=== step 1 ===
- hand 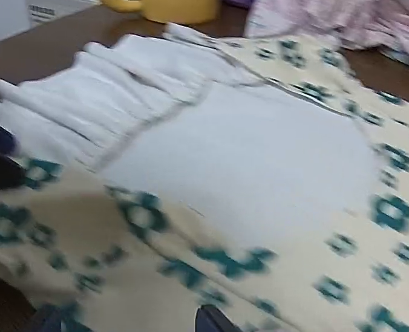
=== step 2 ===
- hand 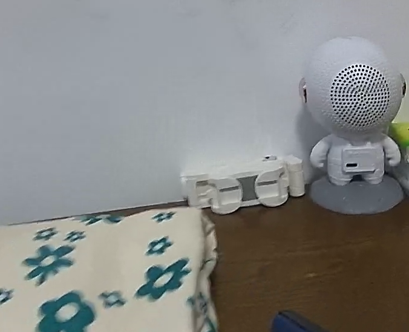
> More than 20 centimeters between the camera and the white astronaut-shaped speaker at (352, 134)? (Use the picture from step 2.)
yep
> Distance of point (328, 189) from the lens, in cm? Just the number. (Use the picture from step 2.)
37.3
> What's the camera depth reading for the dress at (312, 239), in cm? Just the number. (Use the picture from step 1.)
23.2
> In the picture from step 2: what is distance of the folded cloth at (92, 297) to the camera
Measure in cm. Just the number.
20.5
